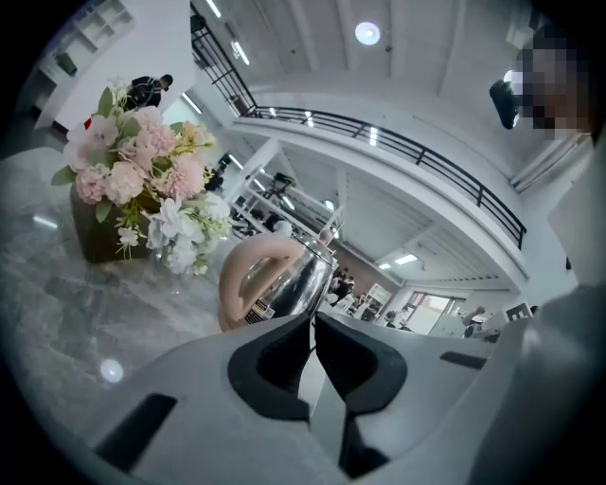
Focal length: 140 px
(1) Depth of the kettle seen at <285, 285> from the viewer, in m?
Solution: 0.20 metres.
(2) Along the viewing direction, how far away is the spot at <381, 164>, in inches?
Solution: 75 inches or so.
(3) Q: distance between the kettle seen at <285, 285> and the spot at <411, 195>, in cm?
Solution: About 220 centimetres.
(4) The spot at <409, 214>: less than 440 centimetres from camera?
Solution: Yep.
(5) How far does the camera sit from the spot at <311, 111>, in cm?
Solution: Roughly 285 centimetres.
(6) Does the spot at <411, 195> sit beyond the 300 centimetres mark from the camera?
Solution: Nope.
